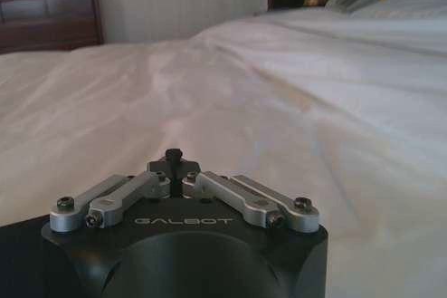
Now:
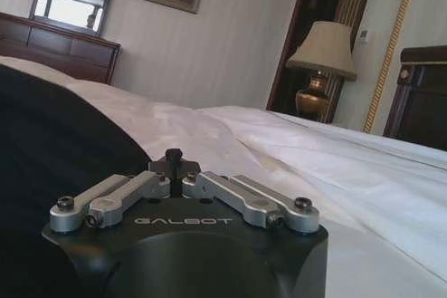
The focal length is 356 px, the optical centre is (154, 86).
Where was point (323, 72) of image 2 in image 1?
out of view
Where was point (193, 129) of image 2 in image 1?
[199, 92]
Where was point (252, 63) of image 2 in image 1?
out of view
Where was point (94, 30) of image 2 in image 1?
out of view
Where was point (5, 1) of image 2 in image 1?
out of view
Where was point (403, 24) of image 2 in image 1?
out of view
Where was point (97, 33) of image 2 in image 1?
out of view
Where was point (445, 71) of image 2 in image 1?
out of view
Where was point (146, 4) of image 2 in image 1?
out of view
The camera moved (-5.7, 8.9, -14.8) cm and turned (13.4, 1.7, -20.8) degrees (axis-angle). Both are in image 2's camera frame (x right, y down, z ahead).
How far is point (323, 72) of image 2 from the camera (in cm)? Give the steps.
In image 1: out of view, so can't triangulate
Depth ≈ 229.3 cm
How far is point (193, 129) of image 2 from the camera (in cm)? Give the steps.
In image 1: (199, 92)
Lens distortion: small
Corrected for the turn = (199, 92) rotated by (-13.4, -1.7, 20.8) degrees = (169, 190)
Disparity in y = 190 − 129 = 61 px
Pixels from centre = 190 − 86 = 104 px
Depth = (focal length × move down − pixels from centre × move ahead) / disparity = (356 × 8.9 − 104 × (-14.8)) / 61 = (3168.4 − (-1539.2)) / 61 = 4707.6 / 61 = 77.2 cm
